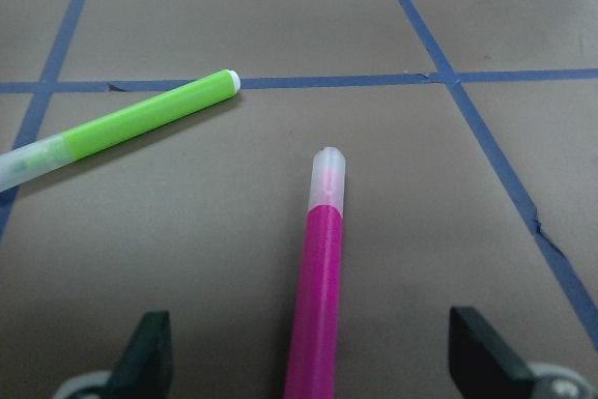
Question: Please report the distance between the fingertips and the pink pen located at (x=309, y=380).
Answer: roughly 0.7 inches

